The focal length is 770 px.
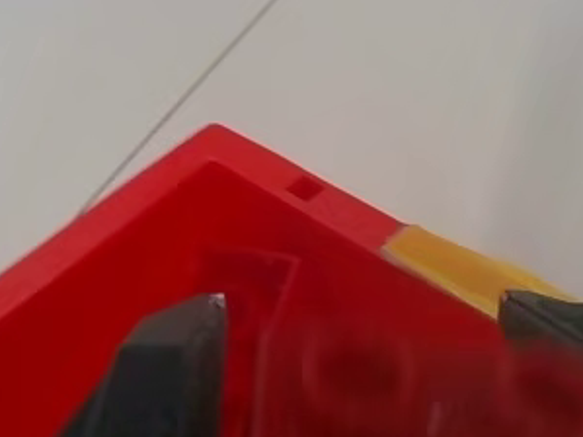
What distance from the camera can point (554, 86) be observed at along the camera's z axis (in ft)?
1.037

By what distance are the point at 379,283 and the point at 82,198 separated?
0.153 meters

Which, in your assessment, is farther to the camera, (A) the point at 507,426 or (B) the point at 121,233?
(B) the point at 121,233

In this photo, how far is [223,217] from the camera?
0.597ft

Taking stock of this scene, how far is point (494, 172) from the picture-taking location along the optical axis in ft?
0.916

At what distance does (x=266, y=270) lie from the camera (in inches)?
6.89

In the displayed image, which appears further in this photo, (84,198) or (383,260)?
(84,198)

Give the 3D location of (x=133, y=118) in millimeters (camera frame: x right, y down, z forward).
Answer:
(-62, -39, 306)

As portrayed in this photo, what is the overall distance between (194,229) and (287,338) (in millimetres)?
110

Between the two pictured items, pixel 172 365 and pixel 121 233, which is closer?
pixel 172 365

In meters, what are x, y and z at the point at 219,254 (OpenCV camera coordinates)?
(-0.017, 0.009, 0.180)

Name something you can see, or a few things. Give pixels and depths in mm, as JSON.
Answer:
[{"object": "red block", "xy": [429, 432], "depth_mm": 67}]

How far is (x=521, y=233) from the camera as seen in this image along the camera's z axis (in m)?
0.255

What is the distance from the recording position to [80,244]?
158 millimetres

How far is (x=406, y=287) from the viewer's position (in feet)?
0.508

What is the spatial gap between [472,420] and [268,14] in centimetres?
31.3

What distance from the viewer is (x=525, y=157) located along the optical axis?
28.7cm

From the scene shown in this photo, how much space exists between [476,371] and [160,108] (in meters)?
0.255
